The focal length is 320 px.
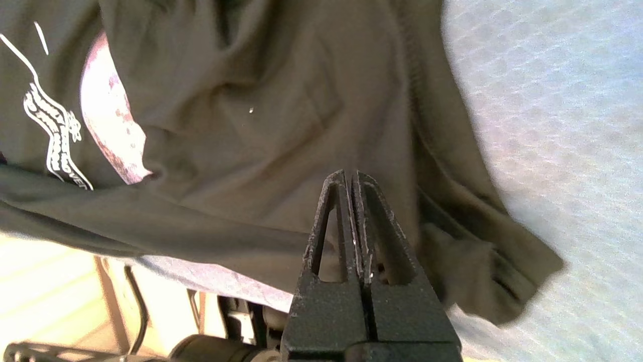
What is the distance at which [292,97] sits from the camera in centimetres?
16.1

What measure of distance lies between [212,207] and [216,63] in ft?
0.274

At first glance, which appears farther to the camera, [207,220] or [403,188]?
[207,220]

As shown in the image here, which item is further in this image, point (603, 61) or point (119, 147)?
point (119, 147)

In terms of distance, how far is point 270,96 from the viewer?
6.59 inches

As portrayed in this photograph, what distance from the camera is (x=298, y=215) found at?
0.178 metres

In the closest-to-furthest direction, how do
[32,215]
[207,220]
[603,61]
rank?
[603,61] → [207,220] → [32,215]

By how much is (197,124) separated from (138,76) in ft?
0.153

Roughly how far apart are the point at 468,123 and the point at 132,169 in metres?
0.223

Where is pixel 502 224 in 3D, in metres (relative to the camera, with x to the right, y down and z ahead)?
(0.081, 0.018, 0.146)

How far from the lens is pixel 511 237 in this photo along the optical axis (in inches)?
5.76

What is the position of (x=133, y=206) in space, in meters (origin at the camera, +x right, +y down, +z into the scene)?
(-0.136, 0.017, 0.234)

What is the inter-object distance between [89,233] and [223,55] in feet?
0.696

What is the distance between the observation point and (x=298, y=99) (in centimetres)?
15.8

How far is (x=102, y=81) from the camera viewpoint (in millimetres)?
220

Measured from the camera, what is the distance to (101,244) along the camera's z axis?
0.881 ft

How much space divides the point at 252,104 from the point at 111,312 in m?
1.640

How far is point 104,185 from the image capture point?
0.254 meters

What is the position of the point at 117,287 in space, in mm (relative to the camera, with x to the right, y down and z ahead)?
(-881, 445, 1389)

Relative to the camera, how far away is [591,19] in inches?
4.62

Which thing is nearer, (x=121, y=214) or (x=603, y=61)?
(x=603, y=61)

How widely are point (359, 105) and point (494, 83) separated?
57 mm

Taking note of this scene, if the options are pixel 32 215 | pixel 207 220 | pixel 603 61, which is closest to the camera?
pixel 603 61
